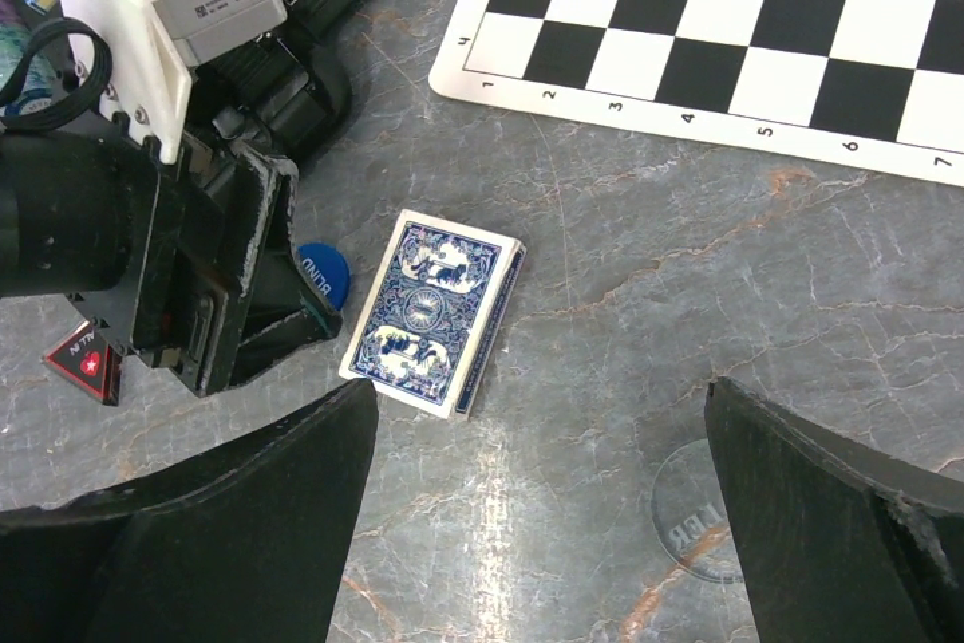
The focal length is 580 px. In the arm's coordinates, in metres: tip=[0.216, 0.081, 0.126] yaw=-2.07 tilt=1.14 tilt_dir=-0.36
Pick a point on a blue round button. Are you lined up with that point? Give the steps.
Blue round button: at (322, 260)
Where the gripper would land if lowered vertically: (615, 419)
Error right in the picture ~ -0.159 m
Error up in the picture ~ 0.089 m
Picture right, in the arm's axes = (cos(yaw), sin(yaw)) = (cos(-2.07), sin(-2.07)) = (-0.479, -0.878)
Picture up, in the arm's axes = (-sin(yaw), cos(yaw)) = (0.878, -0.479)
Move = error right * picture right + error up * picture up = -0.159 * (-0.479, -0.878) + 0.089 * (0.878, -0.479) = (0.154, 0.097) m
Goal = tip + move = (0.216, 0.081) + (0.154, 0.097) = (0.370, 0.178) m
Length of the move = sqrt(0.154**2 + 0.097**2) = 0.182 m
Lined up (within 0.02 m)? 0.182 >= 0.02, so no
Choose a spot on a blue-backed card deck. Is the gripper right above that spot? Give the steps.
Blue-backed card deck: at (437, 302)
Where the gripper would land if lowered vertically: (615, 419)
Error right in the picture ~ -0.081 m
Error up in the picture ~ 0.056 m
Picture right, in the arm's axes = (cos(yaw), sin(yaw)) = (cos(-2.07), sin(-2.07)) = (-0.479, -0.878)
Picture up, in the arm's axes = (-sin(yaw), cos(yaw)) = (0.878, -0.479)
Move = error right * picture right + error up * picture up = -0.081 * (-0.479, -0.878) + 0.056 * (0.878, -0.479) = (0.088, 0.044) m
Goal = tip + move = (0.216, 0.081) + (0.088, 0.044) = (0.304, 0.125) m
Length of the move = sqrt(0.088**2 + 0.044**2) = 0.098 m
Lined up (within 0.02 m)? 0.098 >= 0.02, so no
